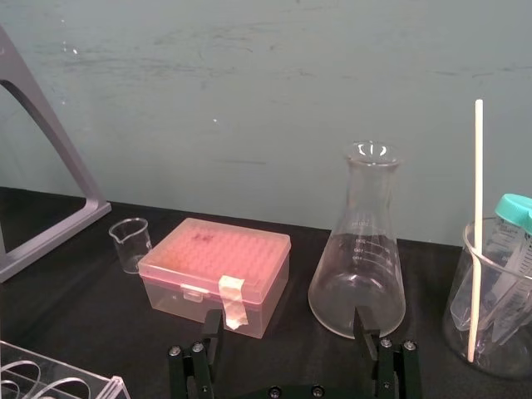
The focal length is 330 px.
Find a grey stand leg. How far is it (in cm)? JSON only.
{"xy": [17, 79], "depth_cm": 33.4}
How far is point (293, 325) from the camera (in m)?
0.283
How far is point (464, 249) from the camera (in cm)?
23.9
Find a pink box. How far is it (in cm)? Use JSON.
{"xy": [209, 265], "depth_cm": 28.1}
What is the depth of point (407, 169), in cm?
61.0
